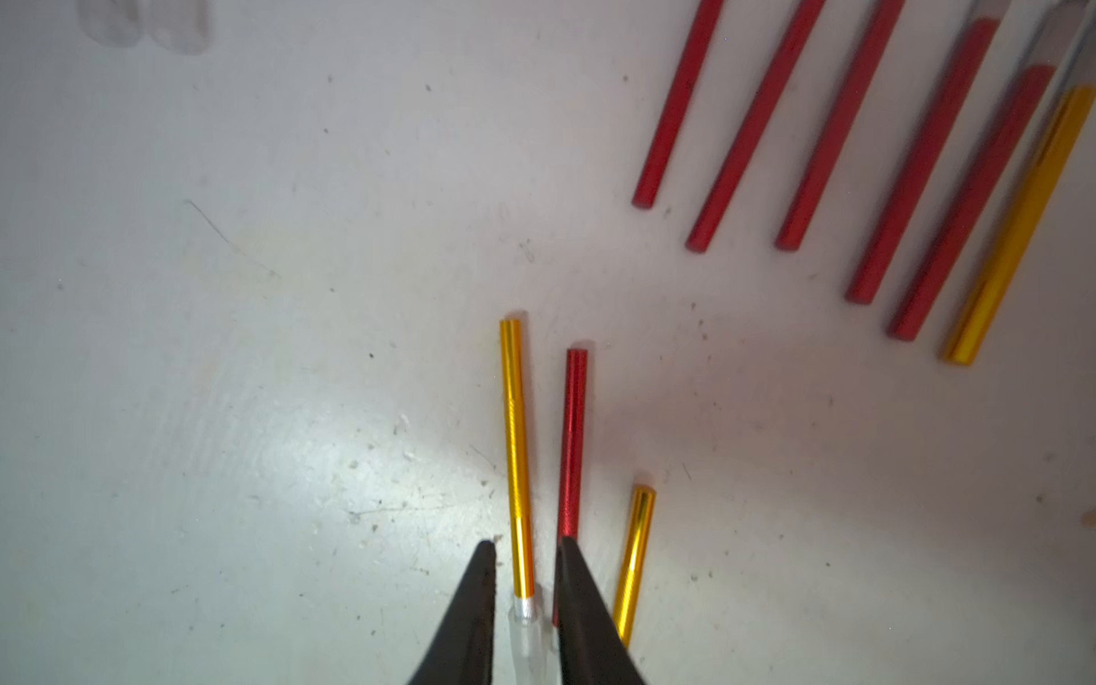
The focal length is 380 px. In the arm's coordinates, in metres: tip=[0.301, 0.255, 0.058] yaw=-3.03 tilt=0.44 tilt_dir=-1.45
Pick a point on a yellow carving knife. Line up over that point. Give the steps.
Yellow carving knife: at (515, 443)
Where the gripper would land: (532, 486)
Error right in the picture ~ -0.006 m
Error up in the picture ~ 0.016 m
Picture right, in the arm's axes = (cos(yaw), sin(yaw)) = (cos(-3.03), sin(-3.03)) = (-0.994, -0.111)
Picture up, in the arm's axes = (-sin(yaw), cos(yaw)) = (0.111, -0.994)
Move = error right * picture right + error up * picture up = -0.006 * (-0.994, -0.111) + 0.016 * (0.111, -0.994) = (0.008, -0.015) m
New position = tip + move = (0.301, 0.255) + (0.008, -0.015) = (0.309, 0.240) m
Length of the move = sqrt(0.008**2 + (-0.015)**2) = 0.017 m
Lined up before the move (within 0.02 m)? 0.017 < 0.02, so yes
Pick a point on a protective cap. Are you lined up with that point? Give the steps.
Protective cap: at (526, 643)
Where the gripper would land: (532, 486)
Error right in the picture ~ -0.002 m
Error up in the picture ~ -0.059 m
Picture right, in the arm's axes = (cos(yaw), sin(yaw)) = (cos(-3.03), sin(-3.03)) = (-0.994, -0.111)
Picture up, in the arm's axes = (-sin(yaw), cos(yaw)) = (0.111, -0.994)
Move = error right * picture right + error up * picture up = -0.002 * (-0.994, -0.111) + (-0.059) * (0.111, -0.994) = (-0.005, 0.059) m
New position = tip + move = (0.301, 0.255) + (-0.005, 0.059) = (0.296, 0.314) m
Length of the move = sqrt((-0.005)**2 + 0.059**2) = 0.059 m
Lined up (within 0.02 m)? 0.059 >= 0.02, so no
